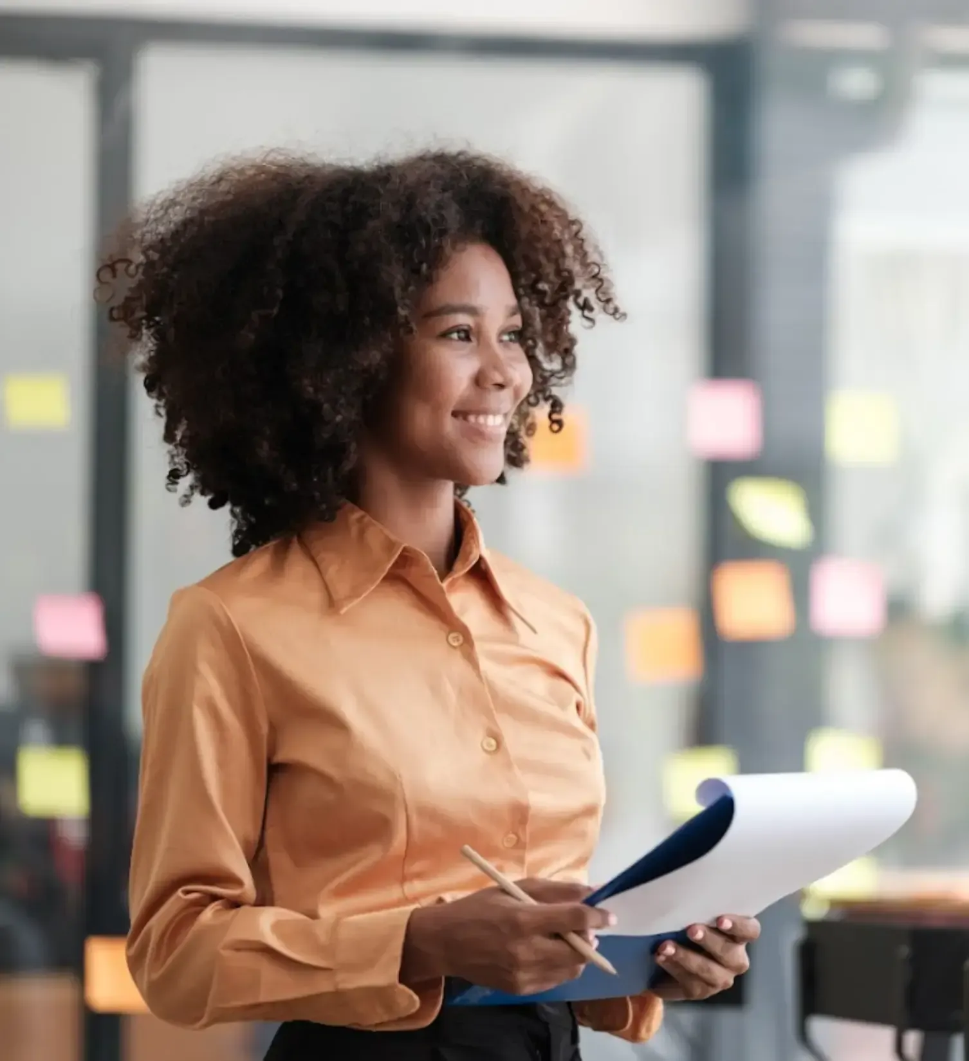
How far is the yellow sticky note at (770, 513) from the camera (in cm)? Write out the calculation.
Edges: (729, 508), (808, 509)
Real size ~ 18.4 cm
Size in pixels = sqrt((808 - 729)**2 + (509 - 508)**2) = 79 px
Focal length ~ 3360 px
Depth = focal length * real size / size in pixels = 3360 * 18.4 / 79 = 782.6 cm
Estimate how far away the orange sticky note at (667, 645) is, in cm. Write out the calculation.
Edges: (624, 644), (701, 644)
Real size ~ 17.6 cm
Size in pixels = 701 - 624 = 77 px
Depth = focal length * real size / size in pixels = 3360 * 17.6 / 77 = 768.0 cm
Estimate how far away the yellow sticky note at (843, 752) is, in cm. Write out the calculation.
Edges: (804, 749), (882, 749)
Real size ~ 17.9 cm
Size in pixels = 882 - 804 = 78 px
Depth = focal length * real size / size in pixels = 3360 * 17.9 / 78 = 771.1 cm
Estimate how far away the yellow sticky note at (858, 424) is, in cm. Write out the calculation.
Edges: (863, 390), (863, 467)
Real size ~ 18.0 cm
Size in pixels = 467 - 390 = 77 px
Depth = focal length * real size / size in pixels = 3360 * 18.0 / 77 = 785.5 cm
